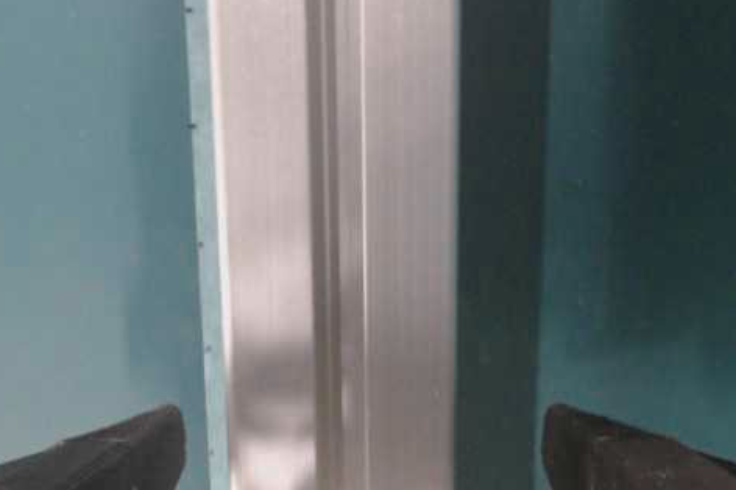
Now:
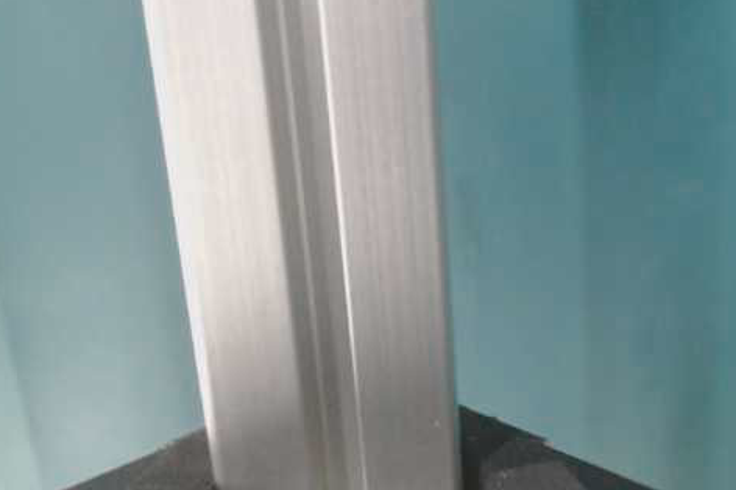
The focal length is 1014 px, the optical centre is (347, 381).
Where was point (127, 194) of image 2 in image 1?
out of view
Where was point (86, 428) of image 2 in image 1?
out of view
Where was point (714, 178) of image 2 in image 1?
out of view
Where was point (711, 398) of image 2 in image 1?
out of view
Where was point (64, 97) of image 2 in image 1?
out of view
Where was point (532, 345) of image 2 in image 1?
out of view
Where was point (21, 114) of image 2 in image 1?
out of view
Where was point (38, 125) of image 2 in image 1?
out of view
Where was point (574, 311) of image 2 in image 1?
out of view
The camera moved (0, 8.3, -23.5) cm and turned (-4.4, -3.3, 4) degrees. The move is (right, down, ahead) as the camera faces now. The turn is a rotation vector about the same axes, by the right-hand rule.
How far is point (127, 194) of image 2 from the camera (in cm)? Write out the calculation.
Same point in image 1: out of view, so can't triangulate
Estimated depth: about 42.5 cm
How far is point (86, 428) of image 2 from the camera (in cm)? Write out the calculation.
Same point in image 1: out of view, so can't triangulate
Estimated depth: about 45.9 cm
